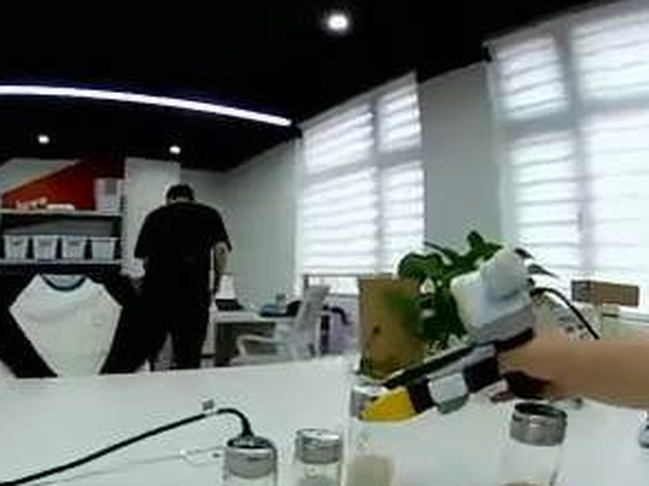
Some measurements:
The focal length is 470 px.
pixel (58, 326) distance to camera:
40.0 inches
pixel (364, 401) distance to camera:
16.2 inches
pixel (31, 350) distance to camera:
36.4 inches
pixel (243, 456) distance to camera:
13.0 inches
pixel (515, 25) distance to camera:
103.2 inches
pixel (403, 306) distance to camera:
41.6 inches
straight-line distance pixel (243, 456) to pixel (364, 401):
5.2 inches
